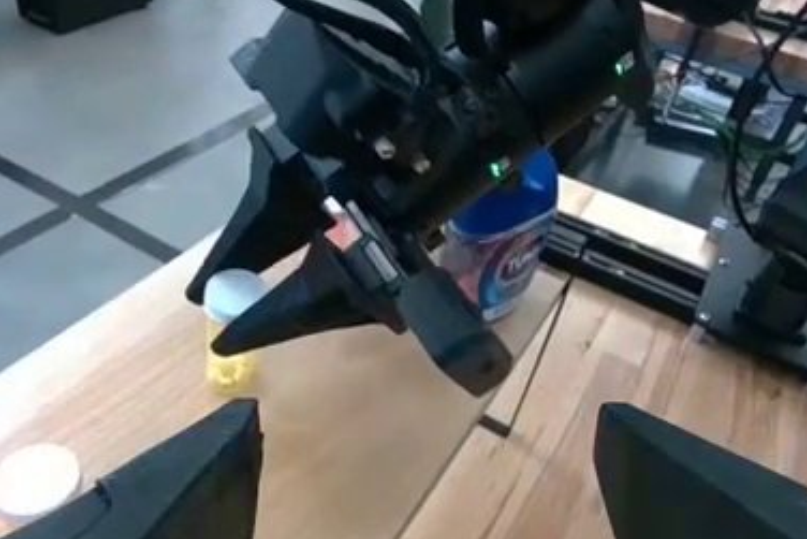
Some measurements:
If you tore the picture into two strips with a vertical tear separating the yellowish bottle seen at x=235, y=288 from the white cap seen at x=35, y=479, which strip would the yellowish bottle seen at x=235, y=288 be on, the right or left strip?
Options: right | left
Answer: right
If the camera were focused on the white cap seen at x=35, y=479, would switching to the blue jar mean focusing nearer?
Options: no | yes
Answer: no
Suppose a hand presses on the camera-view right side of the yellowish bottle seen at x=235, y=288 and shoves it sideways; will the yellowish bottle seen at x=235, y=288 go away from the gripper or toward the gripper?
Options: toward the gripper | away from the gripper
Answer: away from the gripper
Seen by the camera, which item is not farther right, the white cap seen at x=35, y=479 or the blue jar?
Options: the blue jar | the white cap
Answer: the white cap
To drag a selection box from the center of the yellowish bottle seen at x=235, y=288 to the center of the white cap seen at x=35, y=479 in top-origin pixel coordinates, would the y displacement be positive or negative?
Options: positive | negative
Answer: positive
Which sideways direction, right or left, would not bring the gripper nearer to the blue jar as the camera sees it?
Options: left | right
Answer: left
